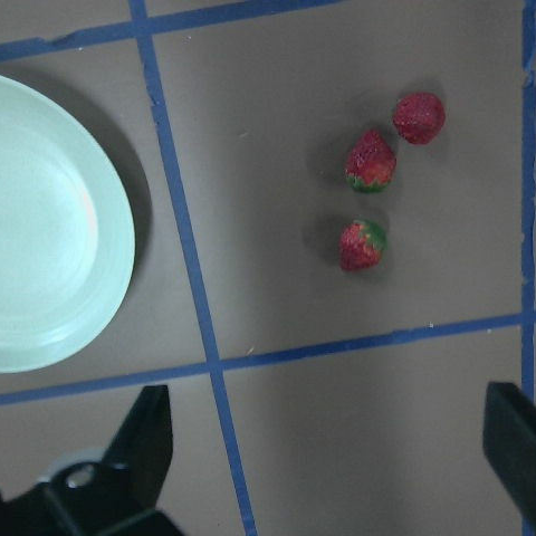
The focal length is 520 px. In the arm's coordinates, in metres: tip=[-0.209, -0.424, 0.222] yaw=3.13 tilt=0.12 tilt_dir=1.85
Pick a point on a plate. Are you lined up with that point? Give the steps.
Plate: at (28, 226)
Where the gripper would land: (301, 226)
Gap right in the image ≈ -0.183 m
Gap up in the image ≈ 0.006 m
Image right, in the arm's axes = (cos(yaw), sin(yaw)) = (cos(3.13), sin(3.13)) = (-1.000, 0.012)
Image up, in the arm's axes = (-sin(yaw), cos(yaw)) = (-0.012, -1.000)
Move = gap right × image right + gap up × image up = -0.183 × (-1.000, 0.012) + 0.006 × (-0.012, -1.000) = (0.183, -0.008) m
Target = tip + move = (-0.209, -0.424) + (0.183, -0.008) = (-0.026, -0.432) m
Length of the move = √(0.183² + (-0.008)²) = 0.183 m
Lined up (within 0.02 m)? 0.183 ≥ 0.02, so no
